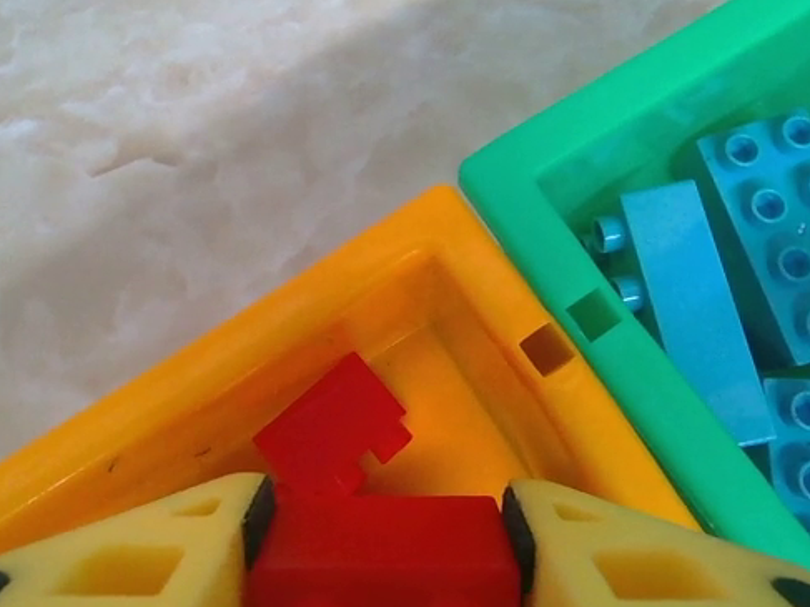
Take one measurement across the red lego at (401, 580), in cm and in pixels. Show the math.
True size ≈ 3.1 cm
Edge pixels: (246, 580), (519, 580)
Size in pixels = 519 - 246 = 273 px
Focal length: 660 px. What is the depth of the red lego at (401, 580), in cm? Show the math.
Distance from the camera = focal length * true size / size in pixels = 660 * 3.1 / 273 = 7.5 cm
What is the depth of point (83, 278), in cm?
19.8
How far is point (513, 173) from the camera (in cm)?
11.5
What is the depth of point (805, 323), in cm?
15.9
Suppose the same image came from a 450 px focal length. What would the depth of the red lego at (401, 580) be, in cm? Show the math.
Distance from the camera = focal length * true size / size in pixels = 450 * 3.1 / 273 = 5.1 cm
